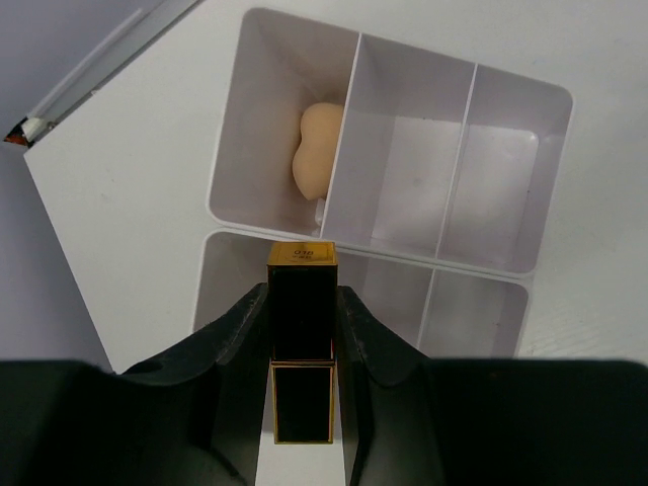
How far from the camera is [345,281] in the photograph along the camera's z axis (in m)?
0.283

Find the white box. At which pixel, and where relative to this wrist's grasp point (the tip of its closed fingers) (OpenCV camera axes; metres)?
(527, 132), offset (0.137, -0.091, 0.101)

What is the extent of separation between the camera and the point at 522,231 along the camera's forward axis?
24.2 centimetres

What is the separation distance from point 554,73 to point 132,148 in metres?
0.338

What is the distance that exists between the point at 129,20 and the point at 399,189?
0.972ft

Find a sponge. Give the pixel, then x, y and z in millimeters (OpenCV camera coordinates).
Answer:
(319, 152), at (0, -55, 225)

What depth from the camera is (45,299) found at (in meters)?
0.384

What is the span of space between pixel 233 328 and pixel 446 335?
206 millimetres

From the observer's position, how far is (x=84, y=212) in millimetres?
379

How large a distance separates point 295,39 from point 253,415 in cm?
16.6

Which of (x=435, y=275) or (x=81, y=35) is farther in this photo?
(x=81, y=35)

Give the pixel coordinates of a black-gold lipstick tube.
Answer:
[302, 289]

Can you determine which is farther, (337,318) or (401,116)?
(401,116)

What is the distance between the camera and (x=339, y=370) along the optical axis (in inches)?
4.34

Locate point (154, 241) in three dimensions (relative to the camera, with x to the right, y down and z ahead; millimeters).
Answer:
(-148, -7, 353)

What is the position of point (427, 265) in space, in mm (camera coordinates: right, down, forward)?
(50, 8, 185)

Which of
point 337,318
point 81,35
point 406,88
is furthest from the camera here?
point 81,35

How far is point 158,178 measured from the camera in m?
0.349

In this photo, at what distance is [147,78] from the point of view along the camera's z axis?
0.349 meters

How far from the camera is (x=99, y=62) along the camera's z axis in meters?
0.379
